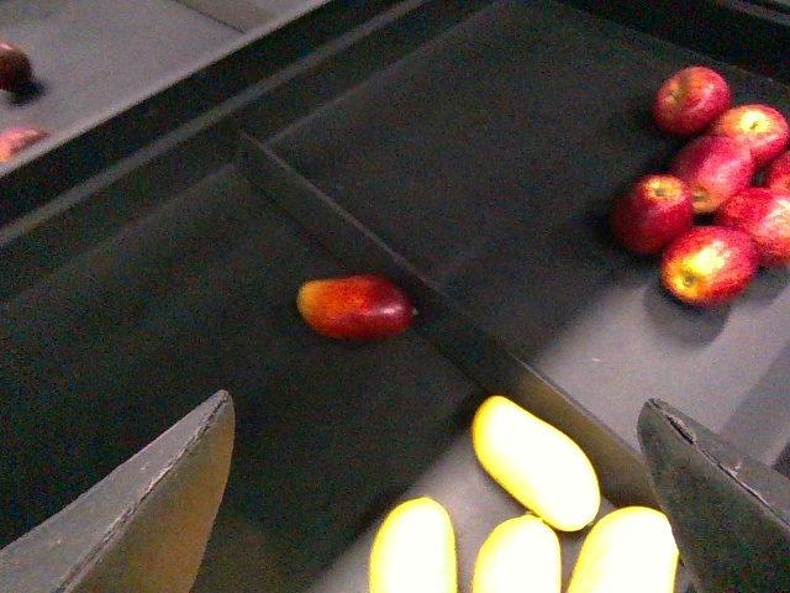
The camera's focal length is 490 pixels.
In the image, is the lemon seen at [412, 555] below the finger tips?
Yes.
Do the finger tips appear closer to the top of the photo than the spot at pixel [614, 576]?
Yes.
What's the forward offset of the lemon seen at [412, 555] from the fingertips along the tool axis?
Around 14.4 centimeters forward.
